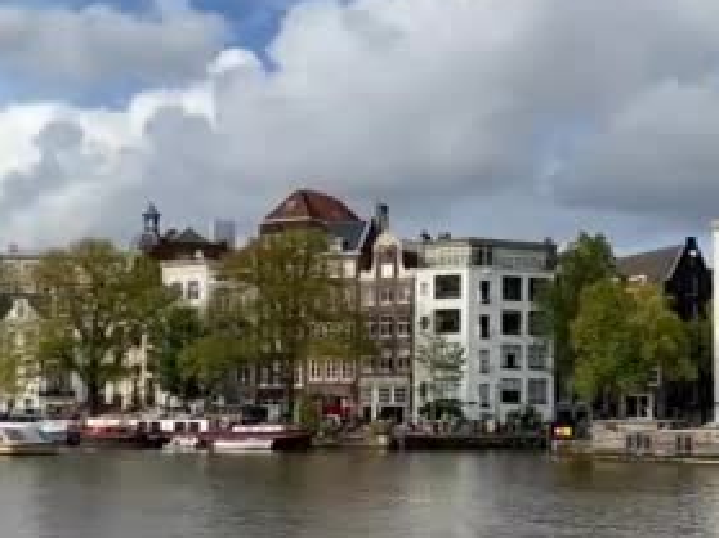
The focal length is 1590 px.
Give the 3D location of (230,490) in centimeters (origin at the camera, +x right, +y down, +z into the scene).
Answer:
(-524, 905, 6538)

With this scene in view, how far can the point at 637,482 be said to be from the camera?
71.6 meters

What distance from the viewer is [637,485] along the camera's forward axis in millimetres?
69665

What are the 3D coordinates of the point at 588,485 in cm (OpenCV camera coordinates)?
(1012, 957, 6966)

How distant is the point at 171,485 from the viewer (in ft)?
226

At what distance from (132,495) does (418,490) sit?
1143cm

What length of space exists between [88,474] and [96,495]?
15.6 m

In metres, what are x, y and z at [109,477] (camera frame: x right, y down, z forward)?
(-11.69, 9.81, 75.68)

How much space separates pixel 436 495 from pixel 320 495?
451 cm

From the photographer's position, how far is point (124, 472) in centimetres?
8005

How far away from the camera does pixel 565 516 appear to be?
52.2 m

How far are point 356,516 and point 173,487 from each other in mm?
16982

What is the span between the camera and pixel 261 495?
6197 cm

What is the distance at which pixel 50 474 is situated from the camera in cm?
7871

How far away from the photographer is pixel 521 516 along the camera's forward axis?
52.1 metres

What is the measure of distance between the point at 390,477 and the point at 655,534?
2928 cm

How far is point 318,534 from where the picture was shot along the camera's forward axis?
46.0 m
